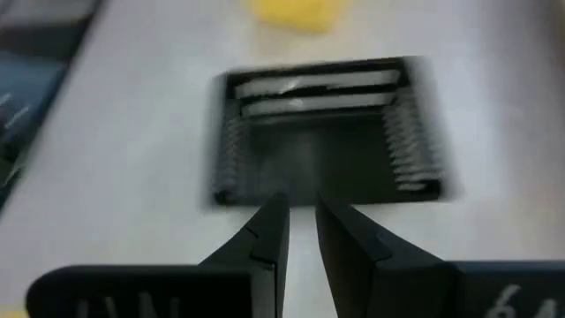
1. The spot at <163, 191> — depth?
~256 mm
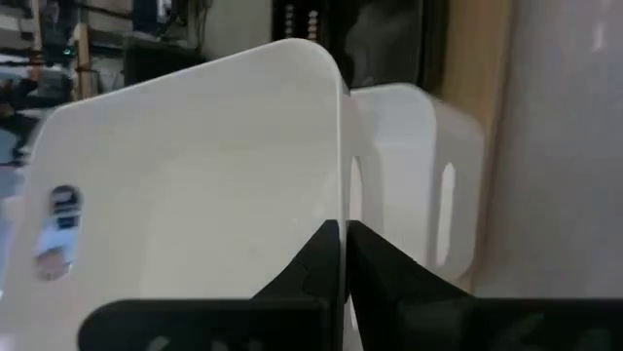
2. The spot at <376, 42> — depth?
~331 mm
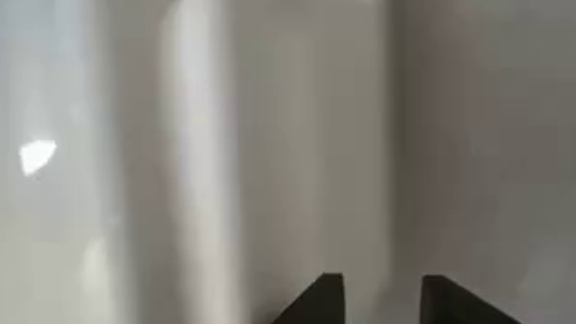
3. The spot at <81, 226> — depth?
~265 mm
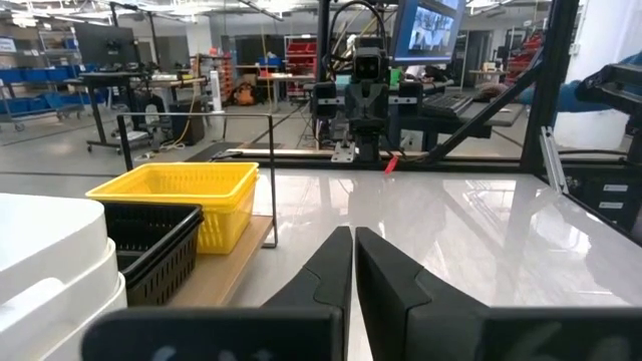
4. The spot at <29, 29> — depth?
~3604 mm
